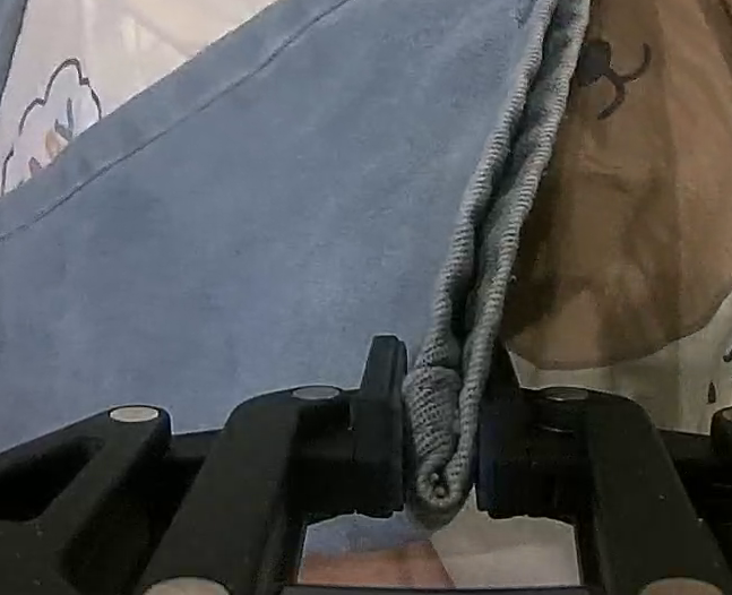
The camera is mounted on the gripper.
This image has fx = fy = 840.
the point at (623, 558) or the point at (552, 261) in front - The point at (623, 558).
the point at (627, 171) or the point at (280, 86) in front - The point at (627, 171).
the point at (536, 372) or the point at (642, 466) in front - The point at (642, 466).
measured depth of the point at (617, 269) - 24.3 centimetres.
